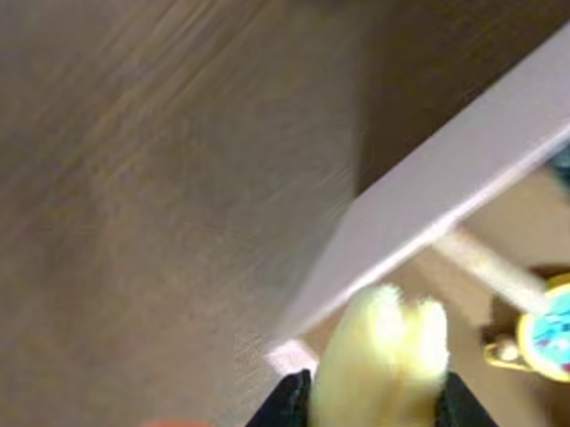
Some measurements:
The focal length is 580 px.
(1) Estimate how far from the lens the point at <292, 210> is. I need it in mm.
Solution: Close to 259 millimetres.
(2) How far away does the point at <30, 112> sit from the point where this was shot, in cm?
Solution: 28.6 centimetres from the camera.
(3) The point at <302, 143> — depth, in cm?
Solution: About 24.4 centimetres.
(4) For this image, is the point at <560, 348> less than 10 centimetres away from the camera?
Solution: no
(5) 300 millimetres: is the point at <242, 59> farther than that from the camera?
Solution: no
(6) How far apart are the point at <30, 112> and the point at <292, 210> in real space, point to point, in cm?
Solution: Roughly 13.2 centimetres.
